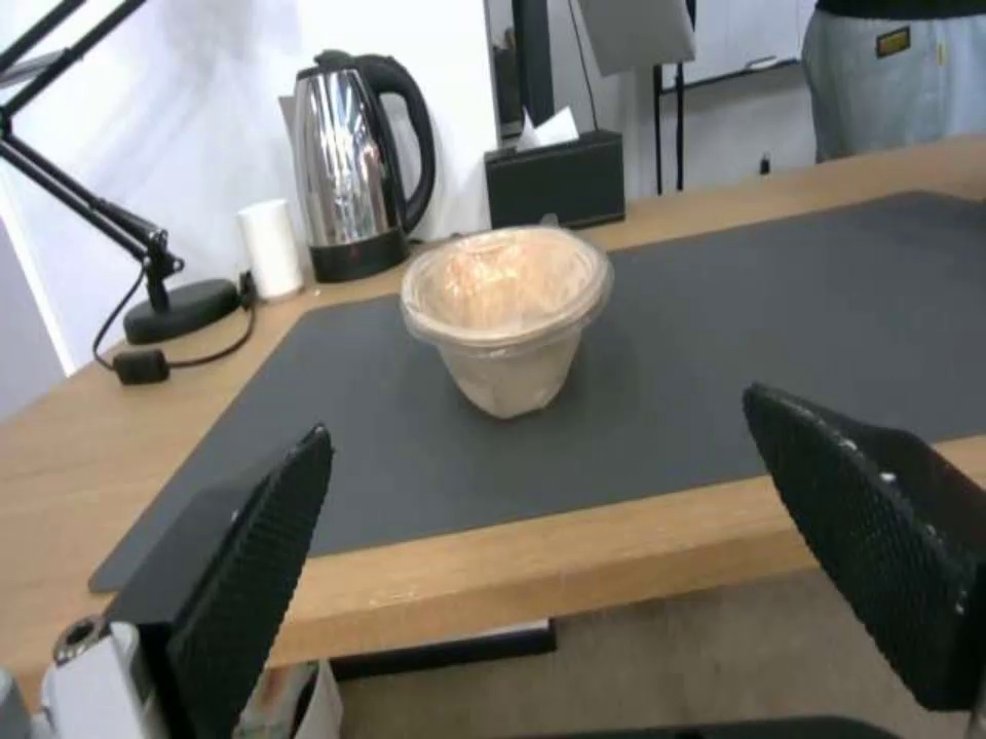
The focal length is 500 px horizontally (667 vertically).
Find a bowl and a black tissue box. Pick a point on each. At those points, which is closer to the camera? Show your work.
Bowl: pixel (504, 299), depth ~ 43.4 cm
Black tissue box: pixel (570, 181), depth ~ 71.7 cm
Comparison: 43.4 < 71.7
Closer: bowl
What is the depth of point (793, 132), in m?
2.650
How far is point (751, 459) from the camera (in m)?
0.265
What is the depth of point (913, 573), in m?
0.074
